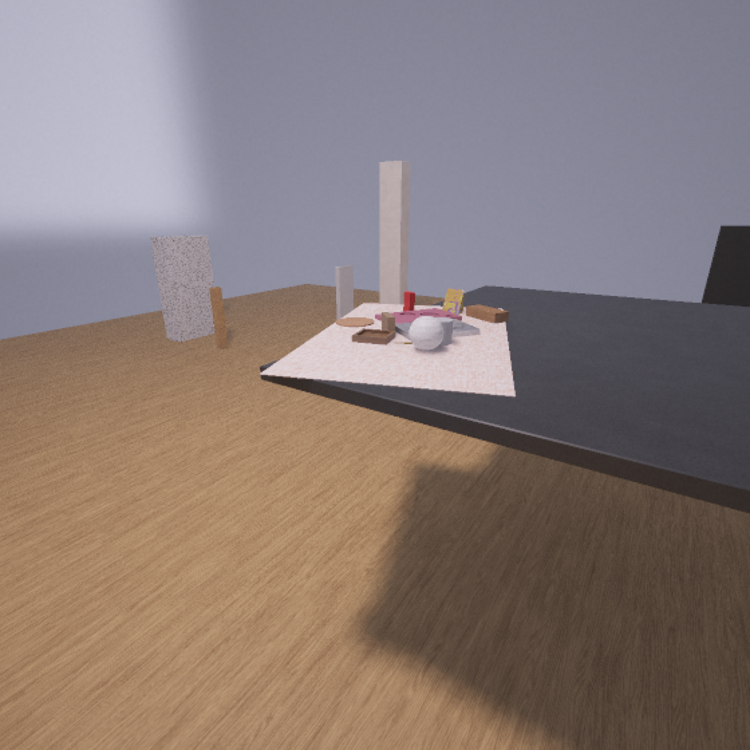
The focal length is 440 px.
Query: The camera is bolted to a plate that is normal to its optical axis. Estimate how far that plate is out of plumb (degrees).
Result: 20
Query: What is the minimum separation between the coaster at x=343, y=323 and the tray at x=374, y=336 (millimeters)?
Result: 74
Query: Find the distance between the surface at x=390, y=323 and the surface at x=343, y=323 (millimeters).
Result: 163
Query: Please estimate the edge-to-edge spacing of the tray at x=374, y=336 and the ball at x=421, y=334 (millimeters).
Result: 56
